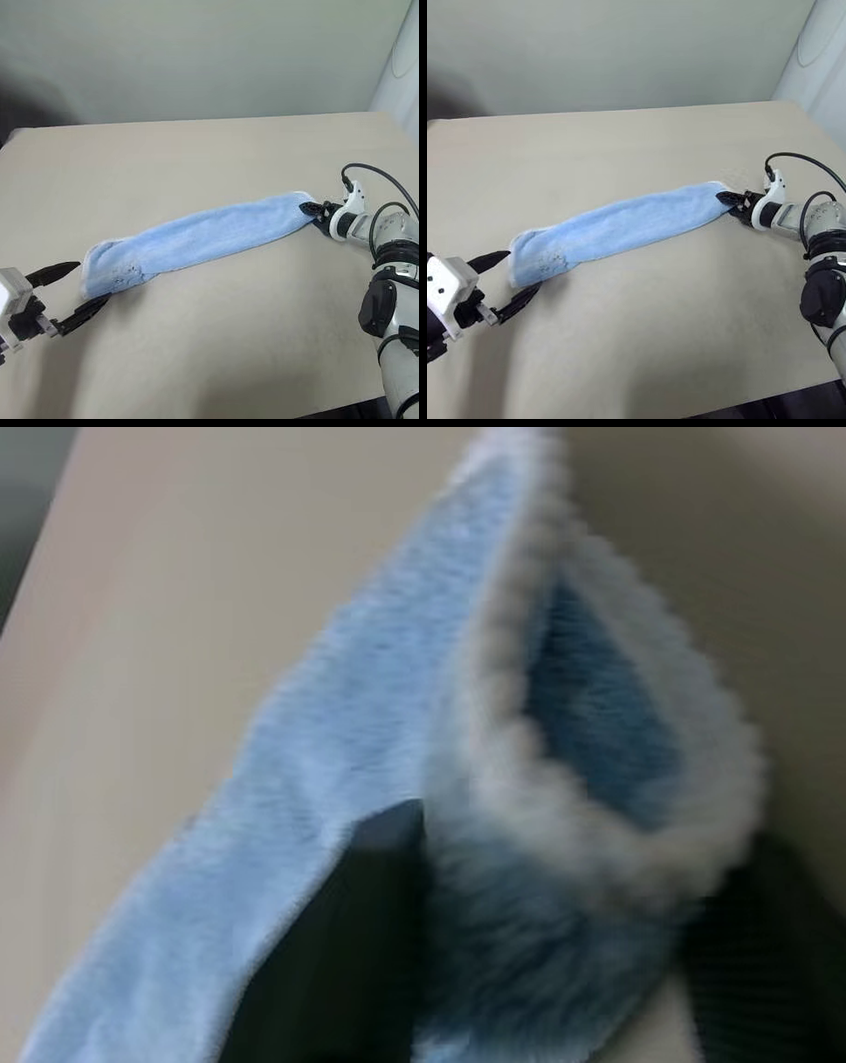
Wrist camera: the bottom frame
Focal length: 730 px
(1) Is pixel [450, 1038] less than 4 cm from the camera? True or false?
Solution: False.
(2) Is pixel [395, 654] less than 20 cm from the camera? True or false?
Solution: True.
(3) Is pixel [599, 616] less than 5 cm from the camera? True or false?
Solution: False.
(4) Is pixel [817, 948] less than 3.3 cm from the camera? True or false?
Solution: False.
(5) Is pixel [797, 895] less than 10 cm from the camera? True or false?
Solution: True.
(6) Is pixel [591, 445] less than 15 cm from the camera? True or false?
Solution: True.
